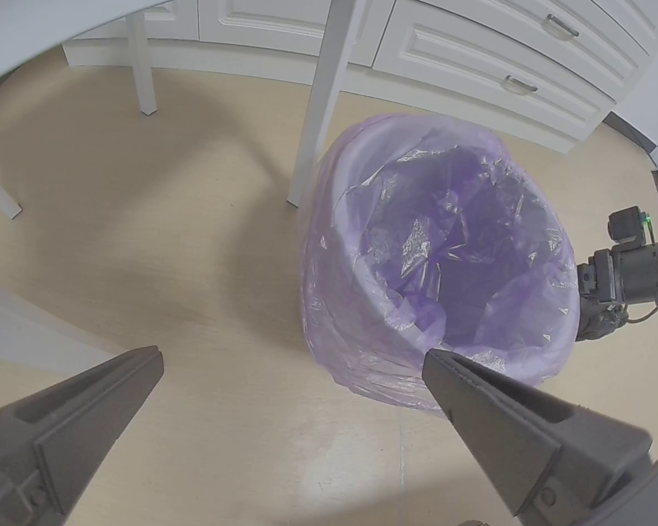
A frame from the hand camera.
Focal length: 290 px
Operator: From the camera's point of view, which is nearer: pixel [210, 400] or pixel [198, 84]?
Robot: pixel [210, 400]
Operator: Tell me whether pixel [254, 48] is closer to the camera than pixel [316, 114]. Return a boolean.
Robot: false
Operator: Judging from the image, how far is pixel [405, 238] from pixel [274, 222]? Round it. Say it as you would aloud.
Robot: twenty-four centimetres
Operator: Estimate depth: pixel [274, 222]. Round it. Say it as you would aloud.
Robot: forty-four centimetres
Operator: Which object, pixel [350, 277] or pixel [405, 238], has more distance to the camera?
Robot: pixel [405, 238]
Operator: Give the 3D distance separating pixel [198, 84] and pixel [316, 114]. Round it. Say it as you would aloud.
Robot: forty-three centimetres
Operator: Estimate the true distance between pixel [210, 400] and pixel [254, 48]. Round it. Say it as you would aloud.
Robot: sixty-seven centimetres
